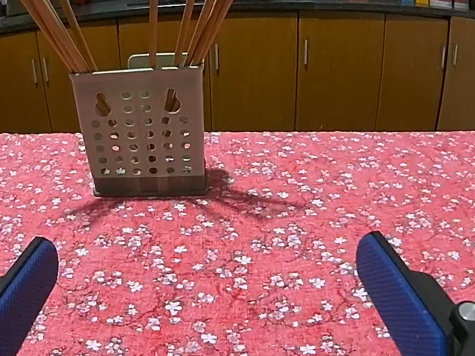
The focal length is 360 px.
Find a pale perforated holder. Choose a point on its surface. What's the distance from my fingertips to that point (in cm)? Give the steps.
Where the fingertips would meet: pixel (211, 233), depth ~ 12.9 cm
Pale perforated holder: pixel (142, 122), depth ~ 35.4 cm
Ahead = object depth - fingertip depth = 35.4 - 12.9 = 22.5 cm
Right of the fingertips ~ -6.7 cm
Down from the fingertips ~ -4.8 cm
Straight-line distance = sqrt(ahead**2 + right**2 + down**2) = sqrt(22.5**2 + (-6.7)**2 + (-4.8)**2) = 24.0 cm
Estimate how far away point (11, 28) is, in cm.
139.6
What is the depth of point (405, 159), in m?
0.442
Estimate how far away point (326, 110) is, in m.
1.578
